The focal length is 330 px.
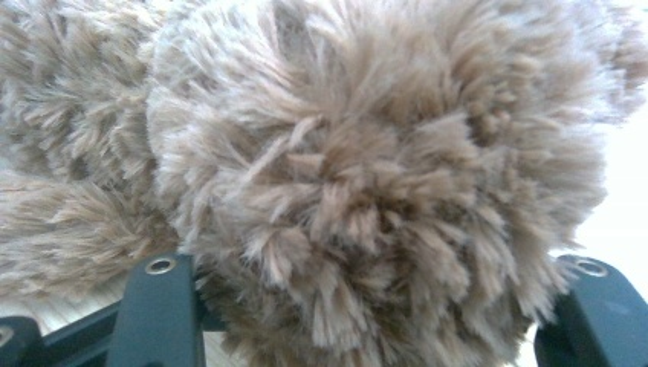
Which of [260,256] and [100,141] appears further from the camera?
[100,141]

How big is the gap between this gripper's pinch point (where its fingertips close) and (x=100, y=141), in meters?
0.092

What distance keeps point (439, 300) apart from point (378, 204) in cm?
2.2

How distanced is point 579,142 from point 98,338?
106mm

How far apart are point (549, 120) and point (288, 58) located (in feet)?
0.173

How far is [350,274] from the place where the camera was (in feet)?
0.220

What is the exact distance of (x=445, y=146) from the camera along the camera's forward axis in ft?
0.209

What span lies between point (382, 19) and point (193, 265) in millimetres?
67

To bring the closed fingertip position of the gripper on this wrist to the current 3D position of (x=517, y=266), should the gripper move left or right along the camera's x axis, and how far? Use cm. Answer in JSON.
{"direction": "right", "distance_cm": 2.9}

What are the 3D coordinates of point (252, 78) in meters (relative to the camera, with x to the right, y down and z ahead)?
(-0.015, -0.022, 0.071)

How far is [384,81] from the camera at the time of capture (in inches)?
2.58

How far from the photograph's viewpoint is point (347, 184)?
6.6cm

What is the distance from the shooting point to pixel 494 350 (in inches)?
2.62

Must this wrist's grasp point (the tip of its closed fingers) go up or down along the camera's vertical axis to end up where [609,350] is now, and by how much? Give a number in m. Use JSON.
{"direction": "down", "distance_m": 0.020}

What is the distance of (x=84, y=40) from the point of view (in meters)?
0.114

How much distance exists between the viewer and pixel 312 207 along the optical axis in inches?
2.63

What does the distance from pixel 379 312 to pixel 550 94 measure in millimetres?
54

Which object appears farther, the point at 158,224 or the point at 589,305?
the point at 158,224

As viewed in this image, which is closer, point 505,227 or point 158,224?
point 505,227

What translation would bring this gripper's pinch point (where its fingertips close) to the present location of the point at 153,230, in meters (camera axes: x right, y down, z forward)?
(-0.072, 0.011, 0.010)

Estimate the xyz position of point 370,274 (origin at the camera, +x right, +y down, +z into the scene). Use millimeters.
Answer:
(9, 18, 66)

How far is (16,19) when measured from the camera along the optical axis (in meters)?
0.123

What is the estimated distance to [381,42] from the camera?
0.066 m

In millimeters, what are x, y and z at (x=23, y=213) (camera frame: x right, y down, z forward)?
(-109, 11, 119)

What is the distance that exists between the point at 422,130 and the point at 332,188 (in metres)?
0.021
